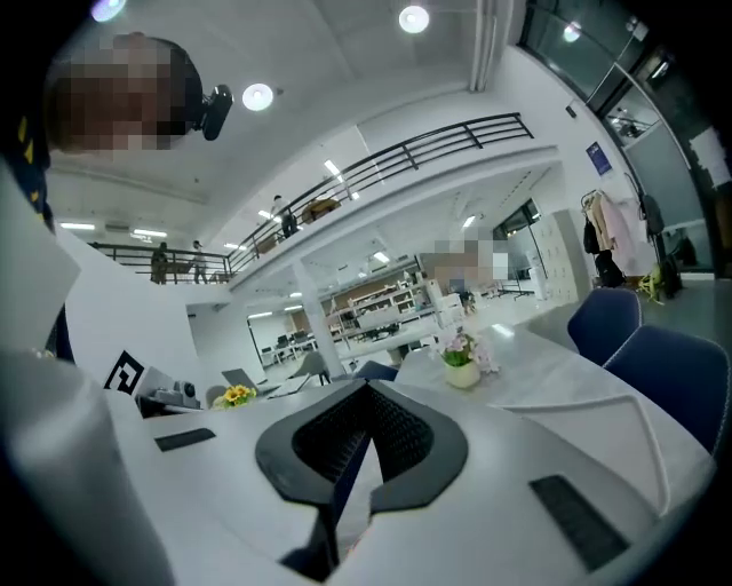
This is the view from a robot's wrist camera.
Weighing the spot at pixel (285, 275) against the spot at pixel (371, 173) for camera distance, the nearer is the spot at pixel (371, 173).
Of the spot at pixel (253, 157) and the spot at pixel (212, 297), nearest the camera position is the spot at pixel (253, 157).
The camera sees the spot at pixel (225, 271) at a depth of three hundred ninety-nine centimetres.
The estimated depth of the spot at pixel (526, 284) from the camera is three hundred ninety-two centimetres.
Looking through the camera, the spot at pixel (380, 206) is about two hundred fifty-five centimetres away.
